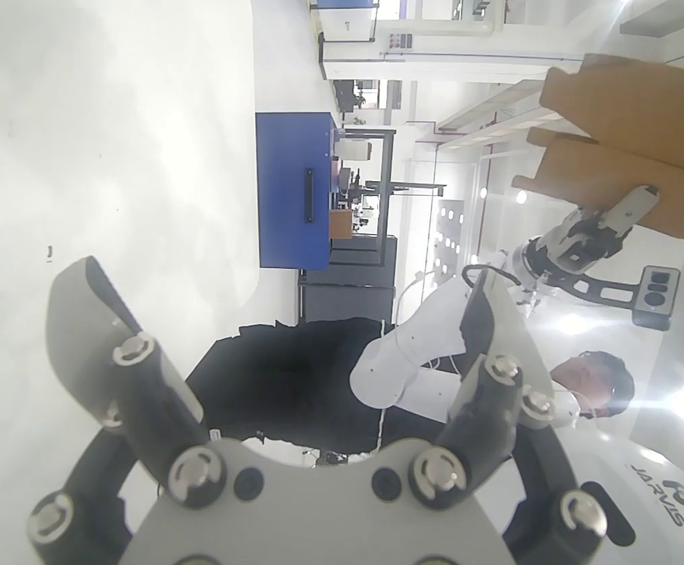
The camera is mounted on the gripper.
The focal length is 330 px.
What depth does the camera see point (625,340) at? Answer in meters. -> 6.103
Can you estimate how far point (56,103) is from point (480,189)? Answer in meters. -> 9.132
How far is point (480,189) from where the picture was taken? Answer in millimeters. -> 8240
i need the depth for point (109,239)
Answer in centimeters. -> 26.1
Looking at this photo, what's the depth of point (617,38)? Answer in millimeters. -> 5001
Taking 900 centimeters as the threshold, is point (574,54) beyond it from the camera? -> no
